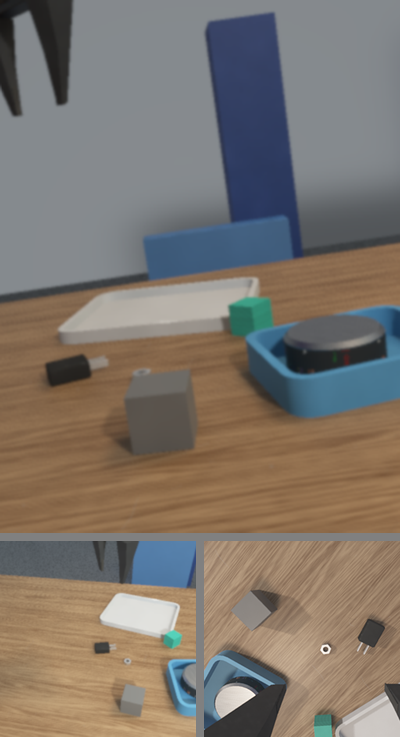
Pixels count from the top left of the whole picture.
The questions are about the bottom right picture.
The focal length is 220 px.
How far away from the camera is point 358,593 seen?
1.163ft

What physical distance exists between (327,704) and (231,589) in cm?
26.7

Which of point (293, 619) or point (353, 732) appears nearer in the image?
point (293, 619)

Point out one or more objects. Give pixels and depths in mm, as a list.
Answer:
- nut (327, 651): 380 mm
- charger (370, 634): 352 mm
- tray (384, 719): 405 mm
- block (323, 728): 388 mm
- cube (254, 609): 336 mm
- can (236, 694): 383 mm

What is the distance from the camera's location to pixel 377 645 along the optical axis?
373mm

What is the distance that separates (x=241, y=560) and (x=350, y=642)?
22.4 centimetres

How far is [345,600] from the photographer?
0.359 meters

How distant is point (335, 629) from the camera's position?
0.374 meters

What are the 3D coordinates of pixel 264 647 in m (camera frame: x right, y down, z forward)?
(-0.066, 0.016, 0.397)

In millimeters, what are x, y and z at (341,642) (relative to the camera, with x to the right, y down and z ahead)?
(70, 6, 379)

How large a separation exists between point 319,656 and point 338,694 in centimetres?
8.4

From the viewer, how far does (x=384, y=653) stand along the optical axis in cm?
37.5

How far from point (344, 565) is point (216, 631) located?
9.66 inches

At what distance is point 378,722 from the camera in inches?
16.06

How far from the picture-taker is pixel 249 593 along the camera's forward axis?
0.331 metres

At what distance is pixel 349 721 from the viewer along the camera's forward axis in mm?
400

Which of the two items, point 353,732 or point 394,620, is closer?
point 394,620
